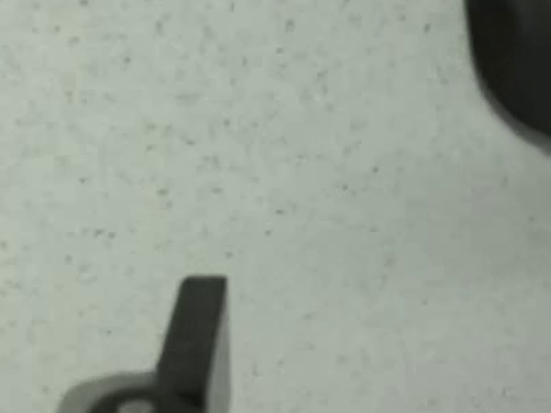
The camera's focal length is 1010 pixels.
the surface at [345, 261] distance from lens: 314 mm.
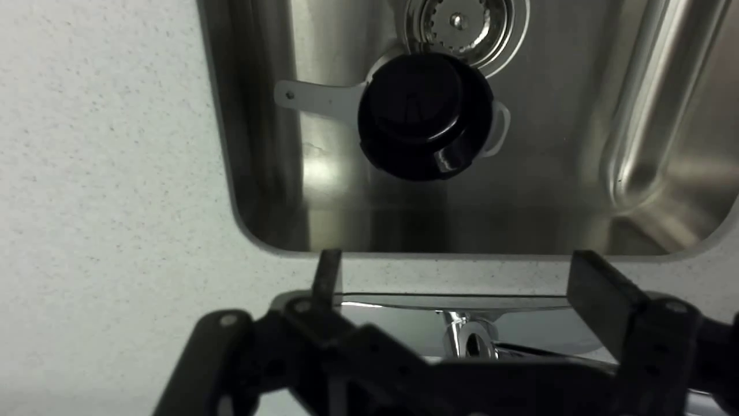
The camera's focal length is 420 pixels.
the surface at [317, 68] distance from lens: 419 mm.
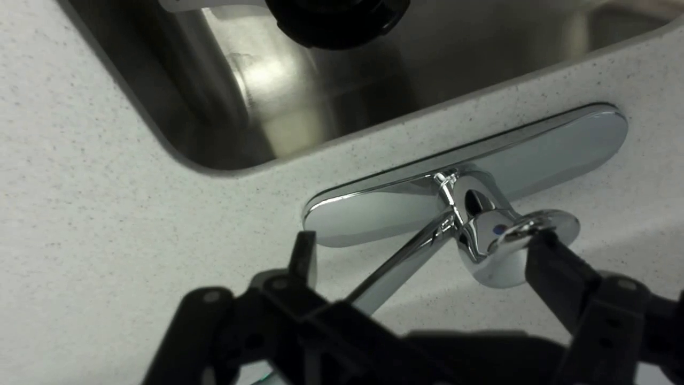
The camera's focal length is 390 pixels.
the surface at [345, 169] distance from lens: 293 mm.
